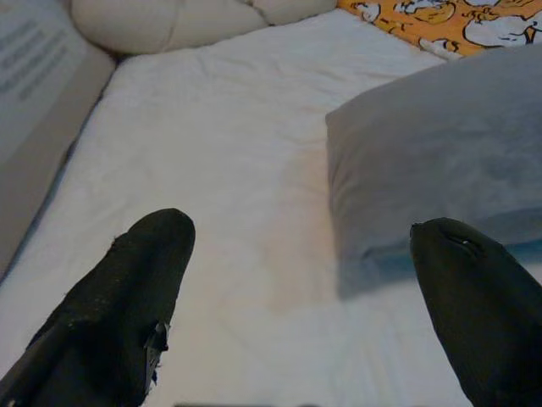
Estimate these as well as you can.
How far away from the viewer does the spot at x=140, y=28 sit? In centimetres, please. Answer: 91.1 cm
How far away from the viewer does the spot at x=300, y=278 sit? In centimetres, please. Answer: 34.2 cm
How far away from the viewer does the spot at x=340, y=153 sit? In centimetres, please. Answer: 34.2 cm
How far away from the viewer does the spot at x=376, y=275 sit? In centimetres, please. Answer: 33.2 cm
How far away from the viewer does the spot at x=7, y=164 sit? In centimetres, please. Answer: 44.3 cm
